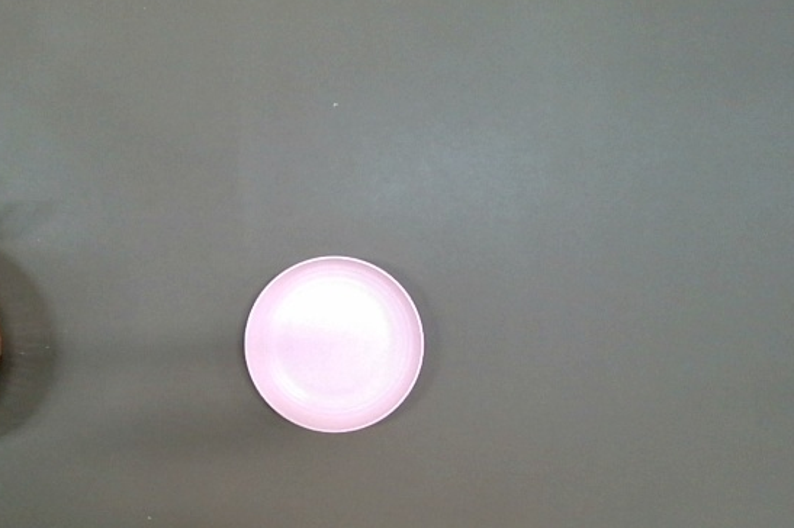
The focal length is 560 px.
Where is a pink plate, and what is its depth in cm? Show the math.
Pixel: (334, 330)
Edge pixels: (246, 344), (423, 344)
Size in the image = 423 - 246 = 177 px
Physical size ≈ 19.4 cm
Distance from the camera = focal length * physical size / size in the image = 560 * 19.4 / 177 = 61.4 cm
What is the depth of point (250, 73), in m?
0.588
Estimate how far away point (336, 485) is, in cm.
66.7
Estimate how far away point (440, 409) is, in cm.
64.8
